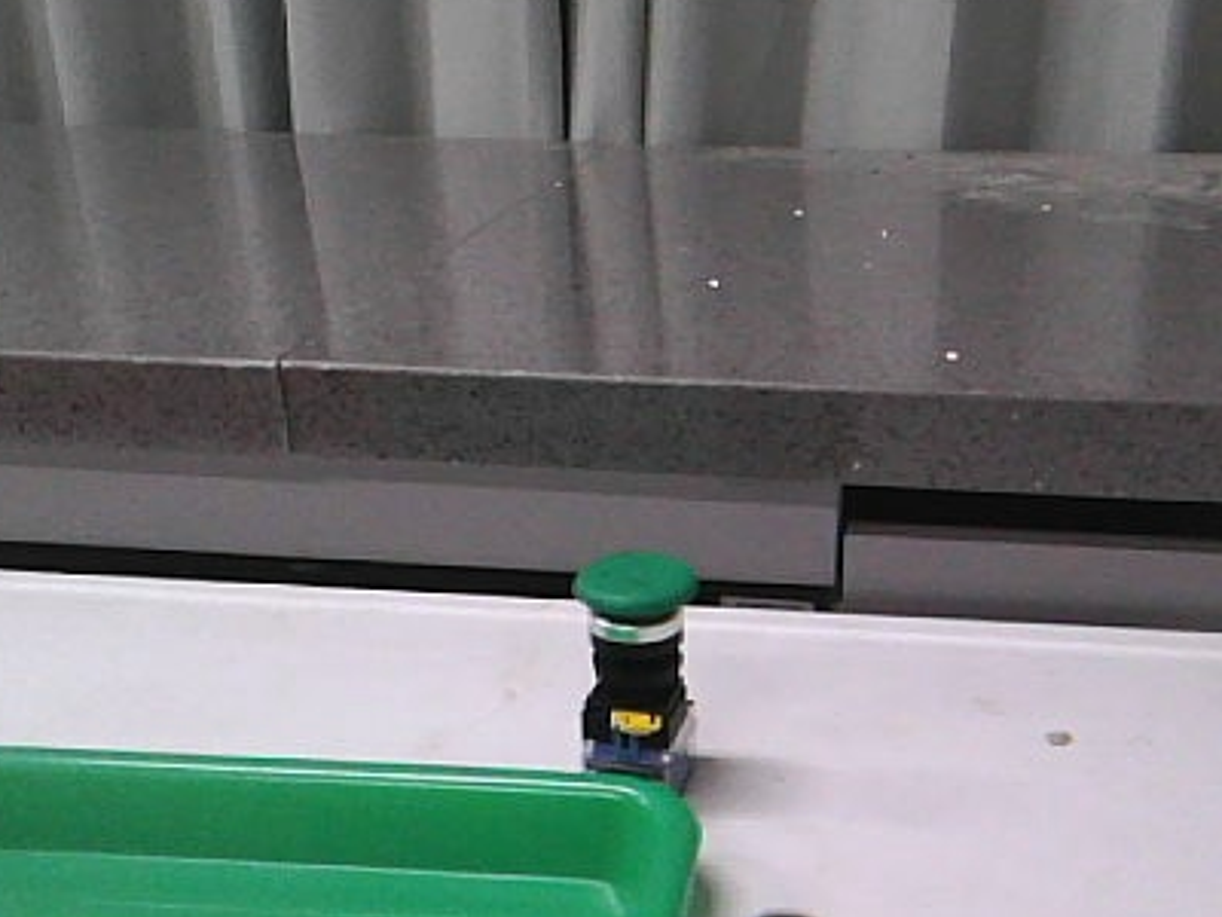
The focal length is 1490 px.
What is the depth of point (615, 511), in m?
0.606
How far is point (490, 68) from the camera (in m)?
1.124
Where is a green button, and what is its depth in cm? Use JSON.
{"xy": [630, 585], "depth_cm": 45.5}
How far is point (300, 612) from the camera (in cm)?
61.8
